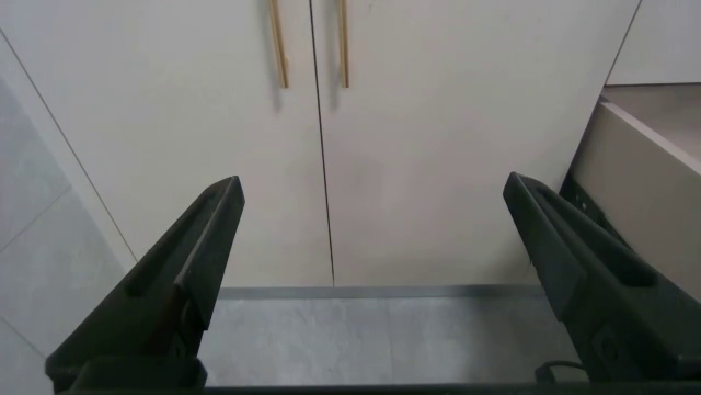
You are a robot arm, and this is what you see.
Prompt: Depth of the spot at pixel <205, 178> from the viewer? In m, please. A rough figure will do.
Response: 0.56 meters.

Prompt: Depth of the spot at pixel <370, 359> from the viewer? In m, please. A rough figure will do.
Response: 0.73 meters.

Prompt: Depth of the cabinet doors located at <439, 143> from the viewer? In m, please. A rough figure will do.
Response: 0.53 meters.

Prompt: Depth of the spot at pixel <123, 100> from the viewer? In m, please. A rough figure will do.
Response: 0.48 meters.

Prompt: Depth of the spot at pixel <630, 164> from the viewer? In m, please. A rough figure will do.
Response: 0.45 meters.

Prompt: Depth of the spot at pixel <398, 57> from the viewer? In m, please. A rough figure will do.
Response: 0.45 meters.

